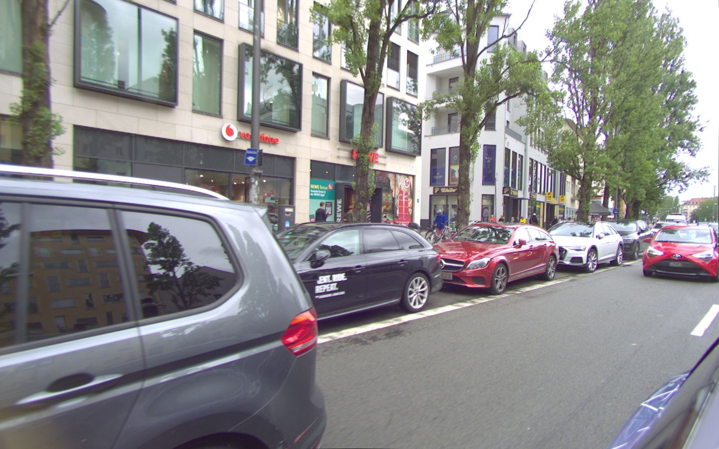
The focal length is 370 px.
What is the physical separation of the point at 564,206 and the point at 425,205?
2895 centimetres

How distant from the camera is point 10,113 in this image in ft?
22.5

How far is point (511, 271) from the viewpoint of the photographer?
7861mm

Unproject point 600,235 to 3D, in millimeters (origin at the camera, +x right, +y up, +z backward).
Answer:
(7902, -469, -11933)

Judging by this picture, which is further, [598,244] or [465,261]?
[598,244]

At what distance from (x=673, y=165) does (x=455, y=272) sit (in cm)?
4994

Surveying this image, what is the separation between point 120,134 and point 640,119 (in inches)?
1262

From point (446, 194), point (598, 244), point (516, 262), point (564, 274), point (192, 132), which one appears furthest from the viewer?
point (446, 194)

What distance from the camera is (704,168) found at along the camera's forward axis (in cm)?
4579

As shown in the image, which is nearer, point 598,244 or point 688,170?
point 598,244

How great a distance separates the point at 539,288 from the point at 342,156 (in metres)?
13.7

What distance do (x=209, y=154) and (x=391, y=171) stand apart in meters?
11.4

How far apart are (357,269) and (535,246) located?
219 inches

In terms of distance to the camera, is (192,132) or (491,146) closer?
(192,132)

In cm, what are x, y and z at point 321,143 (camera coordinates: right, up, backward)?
(-172, 381, -1914)

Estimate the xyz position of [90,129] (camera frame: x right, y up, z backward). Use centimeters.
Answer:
(-893, 295, -1257)

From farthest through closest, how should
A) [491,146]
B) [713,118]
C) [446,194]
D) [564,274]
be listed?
[713,118], [446,194], [491,146], [564,274]

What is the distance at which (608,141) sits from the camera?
29.7m

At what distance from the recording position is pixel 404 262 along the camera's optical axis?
5.85m

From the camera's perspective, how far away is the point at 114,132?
42.7 feet

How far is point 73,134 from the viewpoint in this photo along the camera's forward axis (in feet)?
40.0

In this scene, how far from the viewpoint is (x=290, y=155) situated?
18.0 meters

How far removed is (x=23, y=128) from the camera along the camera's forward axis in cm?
689
